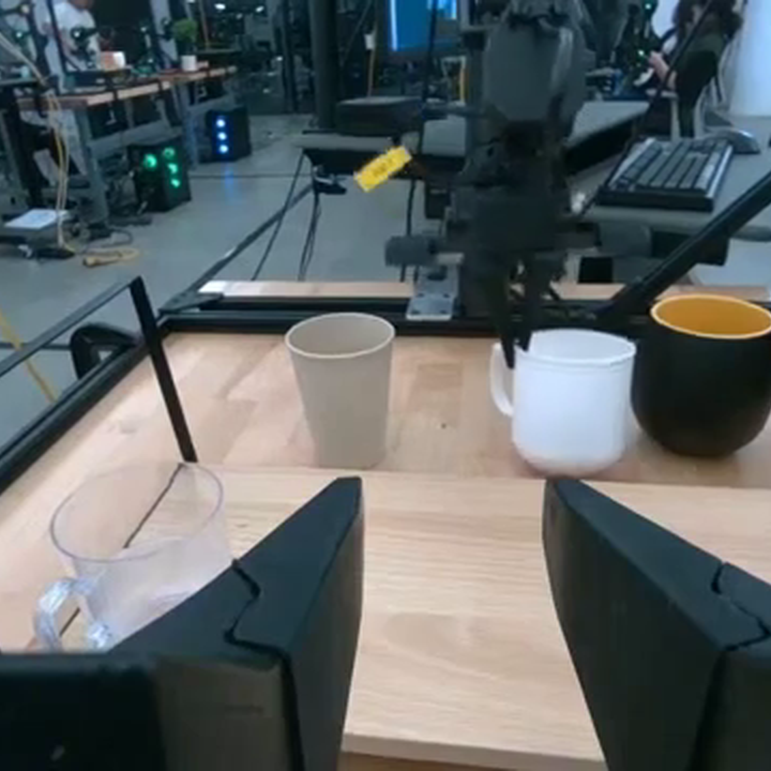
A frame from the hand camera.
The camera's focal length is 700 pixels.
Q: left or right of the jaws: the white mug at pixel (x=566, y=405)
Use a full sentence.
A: The lateral correction needed for the white mug at pixel (x=566, y=405) is to the right.
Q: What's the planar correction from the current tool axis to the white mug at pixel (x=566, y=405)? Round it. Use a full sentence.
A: The sideways and vertical offset from the gripper's axis to the white mug at pixel (x=566, y=405) is 4 inches to the right and 5 inches down.
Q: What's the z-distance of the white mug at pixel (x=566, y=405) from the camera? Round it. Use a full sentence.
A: Measured from the camera, the white mug at pixel (x=566, y=405) is 19 inches away.
